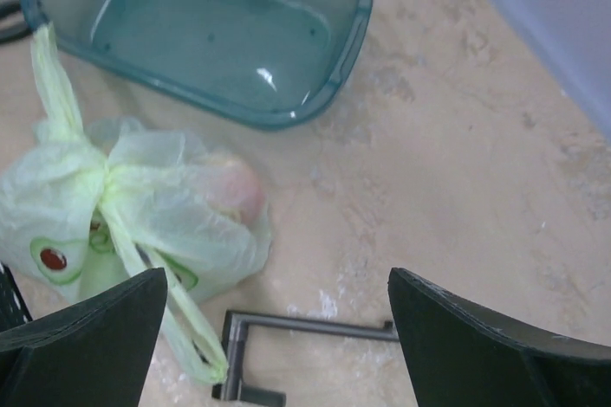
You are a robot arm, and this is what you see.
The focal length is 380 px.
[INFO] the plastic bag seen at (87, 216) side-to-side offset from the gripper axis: 15 centimetres left
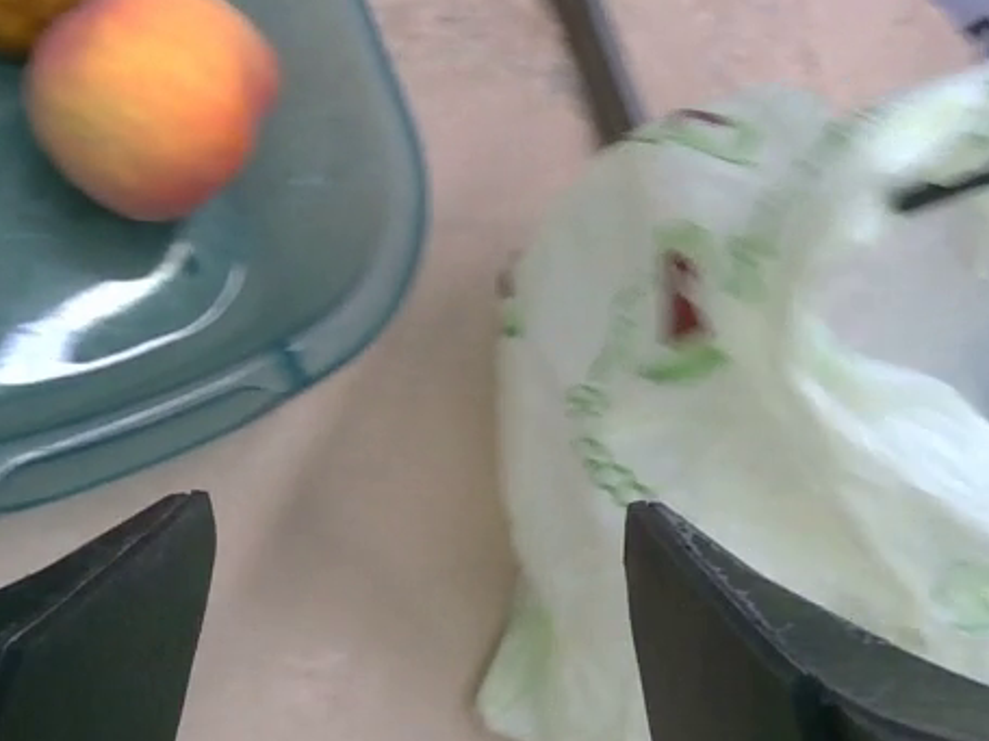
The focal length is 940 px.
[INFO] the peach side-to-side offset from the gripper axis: 9 centimetres left
